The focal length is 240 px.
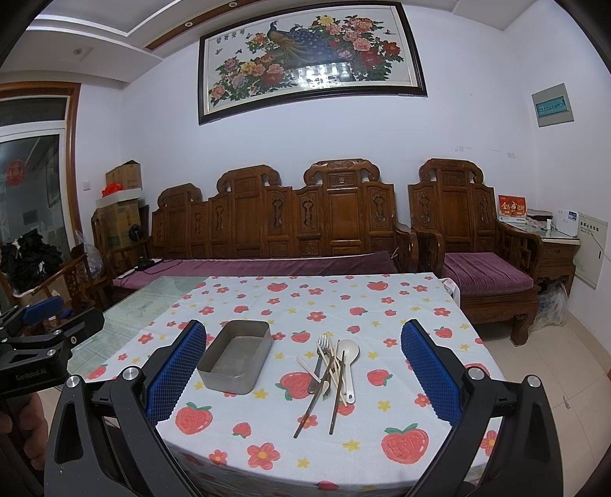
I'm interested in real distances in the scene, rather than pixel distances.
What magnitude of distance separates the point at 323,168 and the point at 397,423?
1.542 metres

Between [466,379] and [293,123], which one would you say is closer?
[466,379]

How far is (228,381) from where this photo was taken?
1.310 ft

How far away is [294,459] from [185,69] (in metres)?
2.664

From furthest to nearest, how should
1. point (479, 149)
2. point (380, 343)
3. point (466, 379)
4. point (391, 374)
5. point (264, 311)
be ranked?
point (479, 149)
point (264, 311)
point (380, 343)
point (391, 374)
point (466, 379)

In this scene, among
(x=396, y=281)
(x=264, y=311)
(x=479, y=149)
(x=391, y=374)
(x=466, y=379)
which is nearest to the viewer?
(x=466, y=379)

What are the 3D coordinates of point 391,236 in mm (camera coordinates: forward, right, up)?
(1517, 570, 85)

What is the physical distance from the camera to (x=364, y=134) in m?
1.503

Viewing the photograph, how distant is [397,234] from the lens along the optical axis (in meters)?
1.321

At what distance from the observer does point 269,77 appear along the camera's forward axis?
4.919 feet

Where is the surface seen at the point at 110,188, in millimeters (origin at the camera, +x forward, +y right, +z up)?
(1671, -1855, 591)

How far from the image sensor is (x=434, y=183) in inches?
56.63

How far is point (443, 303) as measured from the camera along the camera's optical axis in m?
0.663

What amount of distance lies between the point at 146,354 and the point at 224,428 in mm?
361

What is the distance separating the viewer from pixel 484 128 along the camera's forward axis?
1258 mm

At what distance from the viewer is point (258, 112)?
5.254 feet

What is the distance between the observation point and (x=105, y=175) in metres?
1.786

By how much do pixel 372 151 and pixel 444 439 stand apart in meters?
1.627

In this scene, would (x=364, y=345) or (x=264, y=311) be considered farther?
(x=264, y=311)

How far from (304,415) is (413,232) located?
0.894 meters

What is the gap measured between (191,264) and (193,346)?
5.892 feet

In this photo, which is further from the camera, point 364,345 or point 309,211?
point 309,211

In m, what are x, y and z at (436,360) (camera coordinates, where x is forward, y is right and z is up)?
(0.078, 0.052, -0.044)
